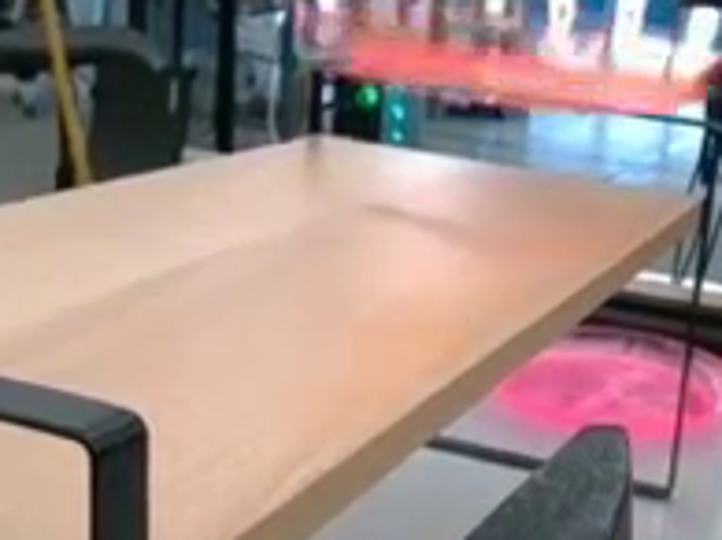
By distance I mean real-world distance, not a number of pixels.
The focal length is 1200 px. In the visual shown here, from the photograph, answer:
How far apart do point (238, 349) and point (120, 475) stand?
0.13 metres

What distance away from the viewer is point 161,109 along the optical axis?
3599mm

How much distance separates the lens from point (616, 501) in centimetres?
8.6

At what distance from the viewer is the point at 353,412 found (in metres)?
0.27

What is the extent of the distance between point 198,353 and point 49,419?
0.12 m

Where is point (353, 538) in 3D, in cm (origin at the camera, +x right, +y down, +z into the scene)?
(-0.1, 11.6, 52.5)

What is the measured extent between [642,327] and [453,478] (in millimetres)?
281

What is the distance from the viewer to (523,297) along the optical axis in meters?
0.36

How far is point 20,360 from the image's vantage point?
0.29 metres

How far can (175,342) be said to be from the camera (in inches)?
12.26

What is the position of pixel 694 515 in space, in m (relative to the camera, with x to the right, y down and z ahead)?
(0.157, 0.116, 0.546)

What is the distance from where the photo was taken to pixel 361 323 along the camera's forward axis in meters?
0.33

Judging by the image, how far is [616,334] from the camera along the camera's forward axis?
0.79 m

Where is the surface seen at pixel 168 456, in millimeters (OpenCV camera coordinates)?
(-36, 37, 247)

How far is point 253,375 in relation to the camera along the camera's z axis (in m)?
0.29
